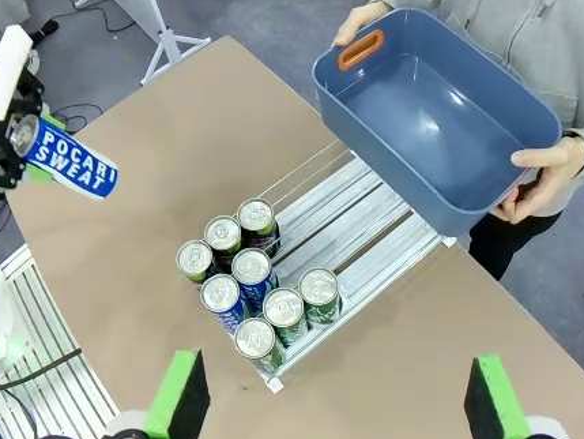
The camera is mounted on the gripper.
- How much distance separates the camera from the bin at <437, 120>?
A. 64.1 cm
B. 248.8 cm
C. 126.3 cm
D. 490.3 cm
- A
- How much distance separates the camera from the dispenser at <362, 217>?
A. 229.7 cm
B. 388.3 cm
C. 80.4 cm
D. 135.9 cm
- C
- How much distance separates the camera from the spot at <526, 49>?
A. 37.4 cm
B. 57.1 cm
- B
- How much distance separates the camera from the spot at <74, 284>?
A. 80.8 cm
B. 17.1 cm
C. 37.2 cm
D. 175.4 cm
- A
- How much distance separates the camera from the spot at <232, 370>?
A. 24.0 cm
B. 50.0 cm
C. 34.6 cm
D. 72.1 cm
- D
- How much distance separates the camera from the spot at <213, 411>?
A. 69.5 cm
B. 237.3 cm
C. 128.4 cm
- A
